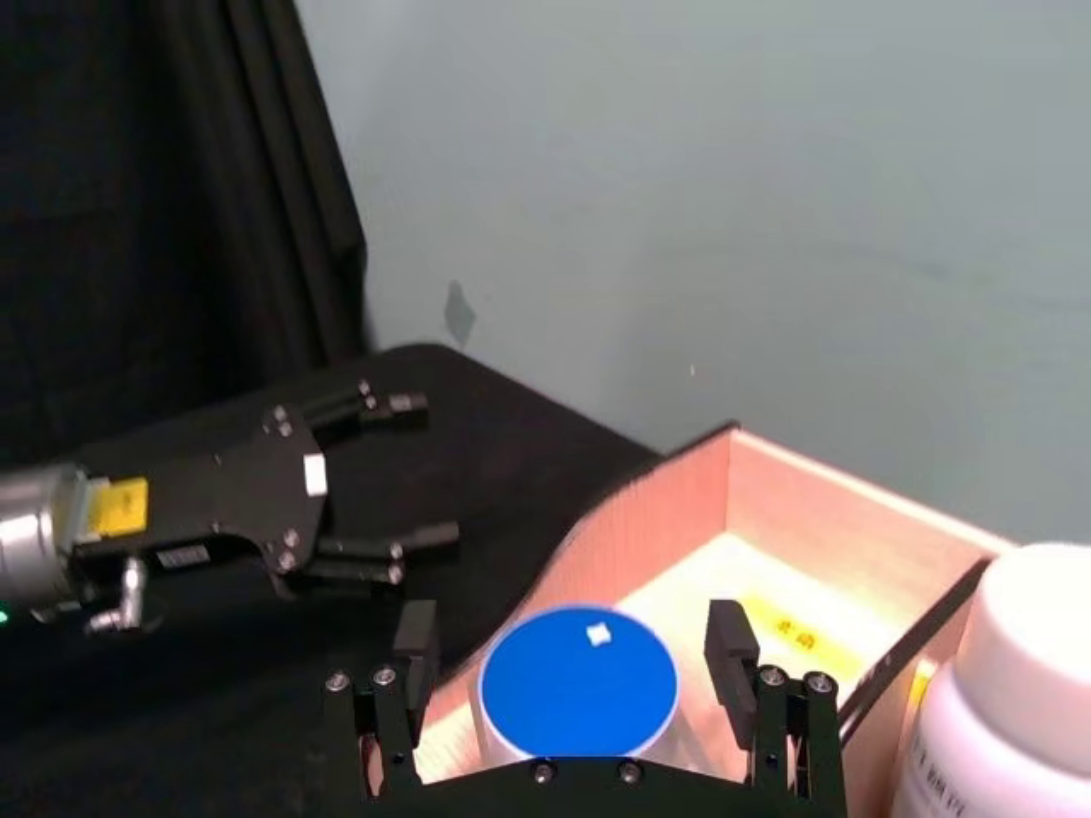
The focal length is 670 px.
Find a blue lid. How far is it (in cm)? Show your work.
Pixel: (578, 684)
Edge pixels: (481, 681), (677, 681)
Apparent span = 677 - 481 = 196 px
Actual span ≈ 5.2 cm
Distance from the camera = focal length × actual span / apparent span = 670 × 5.2 / 196 = 17.8 cm
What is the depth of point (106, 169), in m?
0.72
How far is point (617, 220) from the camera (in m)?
0.49
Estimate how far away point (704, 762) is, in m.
0.21
